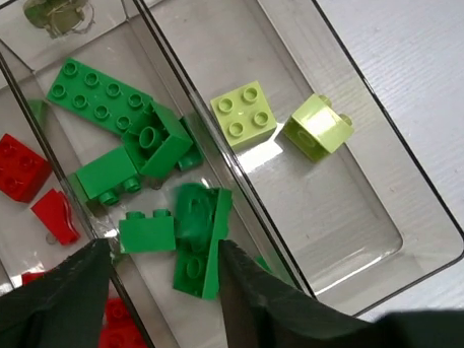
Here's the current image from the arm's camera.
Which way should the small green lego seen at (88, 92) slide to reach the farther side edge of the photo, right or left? Right.
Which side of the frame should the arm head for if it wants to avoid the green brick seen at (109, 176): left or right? Right.
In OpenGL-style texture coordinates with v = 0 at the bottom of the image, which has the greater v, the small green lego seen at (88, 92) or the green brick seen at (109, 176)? The small green lego.
